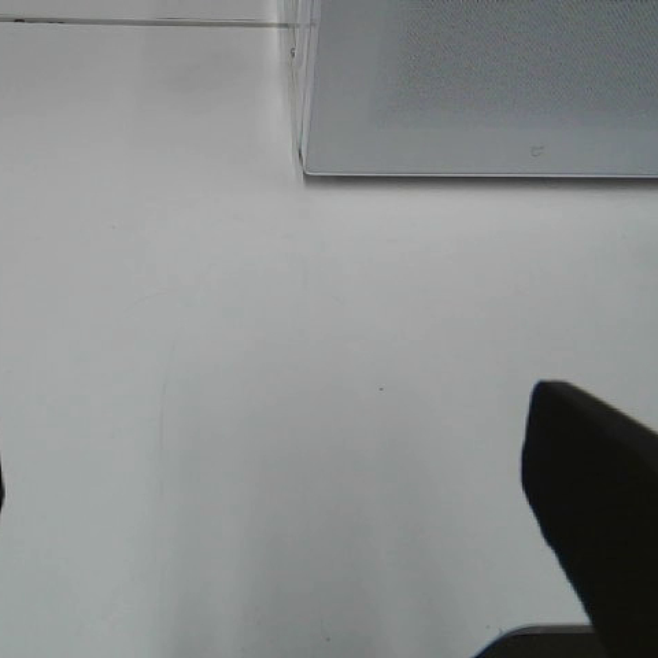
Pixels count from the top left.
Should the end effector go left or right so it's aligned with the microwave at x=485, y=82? right
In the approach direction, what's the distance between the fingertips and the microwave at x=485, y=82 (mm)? 384 mm
